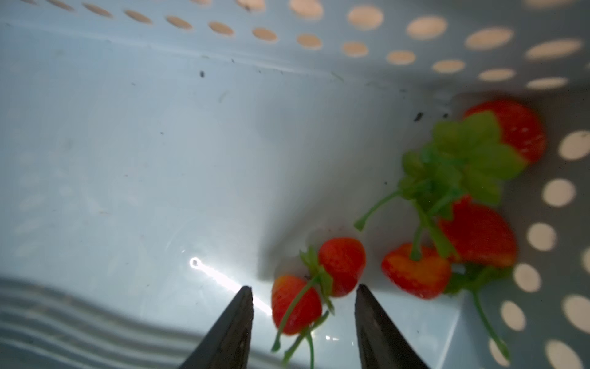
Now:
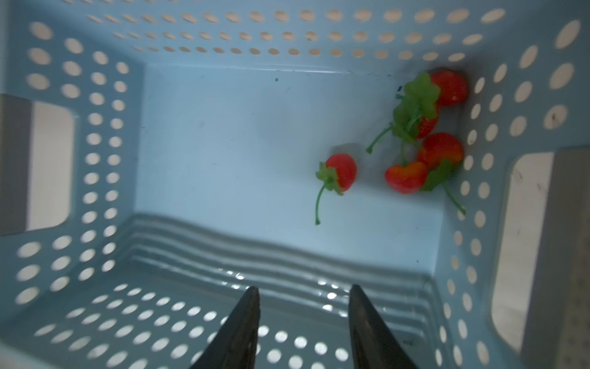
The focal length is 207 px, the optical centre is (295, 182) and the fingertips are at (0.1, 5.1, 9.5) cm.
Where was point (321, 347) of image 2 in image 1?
out of view
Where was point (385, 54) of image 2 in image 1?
[408, 58]
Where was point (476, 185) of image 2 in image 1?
[540, 323]
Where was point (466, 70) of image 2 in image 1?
[544, 104]
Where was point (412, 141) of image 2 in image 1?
[435, 225]
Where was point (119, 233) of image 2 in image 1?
out of view
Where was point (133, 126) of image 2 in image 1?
out of view
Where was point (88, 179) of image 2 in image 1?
out of view
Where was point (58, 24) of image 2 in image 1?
out of view
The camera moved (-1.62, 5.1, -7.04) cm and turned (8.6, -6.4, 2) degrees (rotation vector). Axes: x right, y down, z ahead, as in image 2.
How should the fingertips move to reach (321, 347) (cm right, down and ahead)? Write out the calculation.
In image 1: out of view, so can't triangulate
Depth: about 14.6 cm
Right of the camera: about 1.8 cm
Down from the camera: about 10.9 cm
Offset = (right, down, depth) - fingertips = (1.8, 10.9, 14.6) - (0.1, 5.1, 9.5) = (1.7, 5.8, 5.1) cm
Between the fingers? no
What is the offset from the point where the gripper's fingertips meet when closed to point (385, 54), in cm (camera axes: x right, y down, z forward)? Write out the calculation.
In image 1: (408, 58)
Lens distortion: small
Without the rotation = (408, 58) rotated by (-8.6, 6.4, -2) degrees = (426, 86)
Shift in x = 426 - 385 = 41 px
Pixels from centre = 426 - 295 = 131 px
Depth = (focal length * move right - pixels from centre * move ahead) / shift = (207 * (-1.62) - 131 * (-7.04)) / 41 = (-335.34 - (-922.24)) / 41 = 586.9 / 41 = 14.3 cm
Right of the camera: about 6.2 cm
Down from the camera: about -8.3 cm
Offset = (right, down, depth) - fingertips = (6.2, -8.3, 14.3) - (0.1, 5.1, 9.5) = (6.1, -13.4, 4.8) cm
Between the fingers? no
